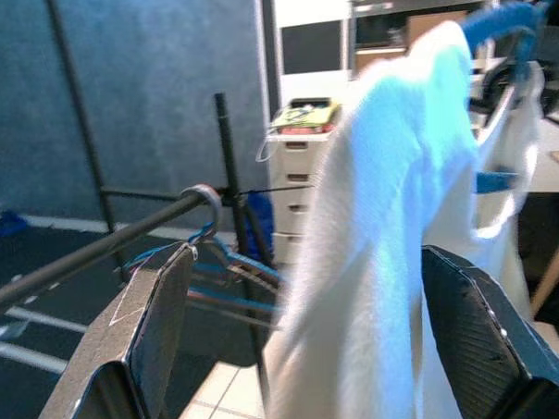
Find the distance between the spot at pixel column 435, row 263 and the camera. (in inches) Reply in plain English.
The z-distance from the camera to the spot at pixel column 435, row 263 is 3 inches.
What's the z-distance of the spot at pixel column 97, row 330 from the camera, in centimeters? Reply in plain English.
The depth of the spot at pixel column 97, row 330 is 7 centimeters.
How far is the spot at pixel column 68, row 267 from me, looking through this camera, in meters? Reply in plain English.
The camera sees the spot at pixel column 68, row 267 at a depth of 0.40 meters.
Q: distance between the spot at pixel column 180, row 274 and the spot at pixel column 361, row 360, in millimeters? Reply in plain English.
The direct distance between the spot at pixel column 180, row 274 and the spot at pixel column 361, row 360 works out to 47 millimeters.
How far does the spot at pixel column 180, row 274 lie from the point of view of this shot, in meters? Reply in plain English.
Looking through the camera, the spot at pixel column 180, row 274 is about 0.09 meters away.
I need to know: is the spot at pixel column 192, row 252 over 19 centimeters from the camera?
No.
